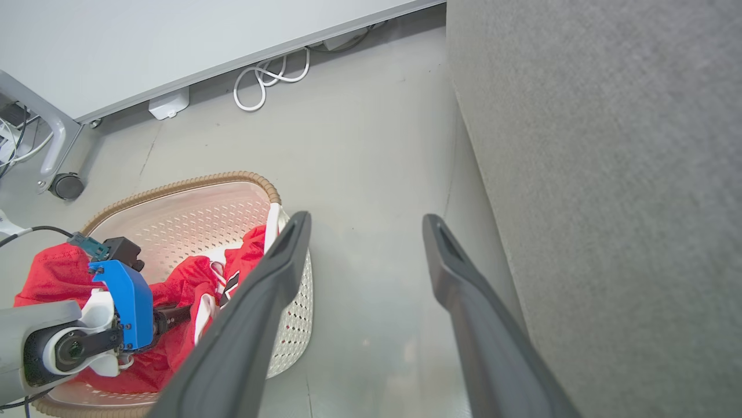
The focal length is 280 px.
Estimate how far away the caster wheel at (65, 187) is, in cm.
61.6
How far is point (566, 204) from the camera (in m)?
0.139
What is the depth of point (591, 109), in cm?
11.7
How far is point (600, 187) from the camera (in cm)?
11.6
